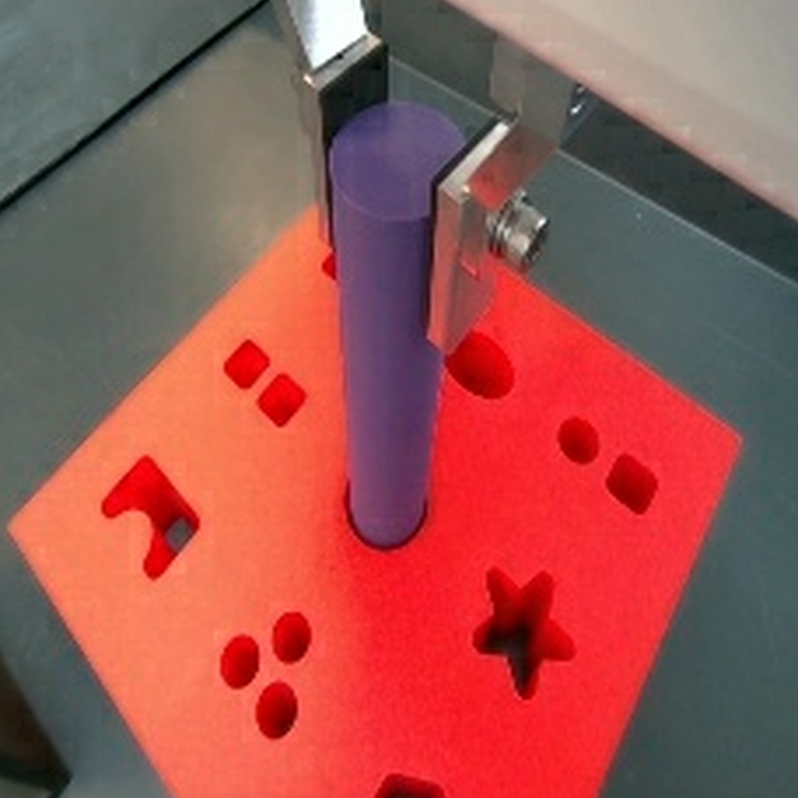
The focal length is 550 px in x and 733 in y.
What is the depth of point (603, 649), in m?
0.206
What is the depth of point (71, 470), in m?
0.247
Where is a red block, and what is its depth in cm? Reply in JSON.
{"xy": [201, 547], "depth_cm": 22.9}
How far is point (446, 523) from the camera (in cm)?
23.0
